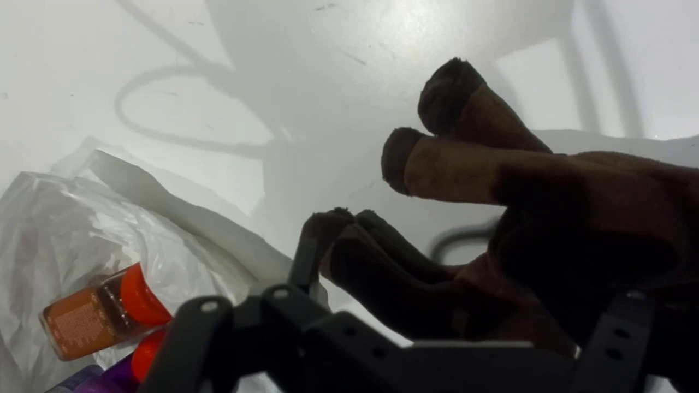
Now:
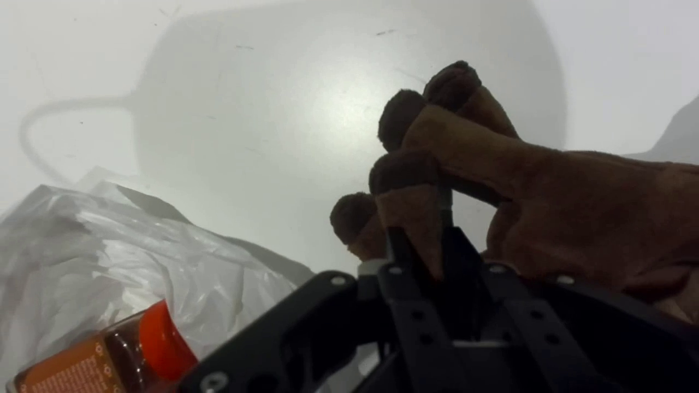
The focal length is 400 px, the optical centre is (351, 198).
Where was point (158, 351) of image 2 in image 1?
[136, 303]
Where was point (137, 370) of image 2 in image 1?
[122, 316]
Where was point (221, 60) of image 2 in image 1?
[177, 36]
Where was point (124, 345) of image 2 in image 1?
[111, 297]
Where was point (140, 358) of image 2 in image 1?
[123, 308]
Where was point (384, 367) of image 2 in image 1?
on the gripper
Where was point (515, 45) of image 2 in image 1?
[457, 23]
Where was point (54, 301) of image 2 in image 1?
[67, 252]
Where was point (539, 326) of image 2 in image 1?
on the gripper
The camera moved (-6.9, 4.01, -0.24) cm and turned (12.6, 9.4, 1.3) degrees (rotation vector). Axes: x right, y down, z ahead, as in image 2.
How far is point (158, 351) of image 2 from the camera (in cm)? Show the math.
Same point in image 1: (136, 303)
Lens distortion: small
With the camera's turn undone = (136, 303) rotated by (-12.6, -9.4, -1.3) degrees = (19, 432)
Shift in x = 19 - 158 = -139 px
Pixels from centre = 19 - 351 = -332 px
Depth = (focal length * move right - pixels from centre * move ahead) / shift = (400 * (-6.9) - (-332) * (-0.24)) / (-139) = (-2760 - 79.68) / (-139) = -2839.68 / (-139) = 20.4 cm
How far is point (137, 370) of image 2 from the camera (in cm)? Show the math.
Same point in image 1: (122, 316)
Lens distortion: small
With the camera's turn undone = (122, 316) rotated by (-12.6, -9.4, -1.3) degrees = (-3, 451)
Shift in x = -3 - 137 = -140 px
Pixels from centre = -3 - 351 = -354 px
Depth = (focal length * move right - pixels from centre * move ahead) / shift = (400 * (-6.9) - (-354) * (-0.24)) / (-140) = (-2760 - 84.96) / (-140) = -2844.96 / (-140) = 20.3 cm
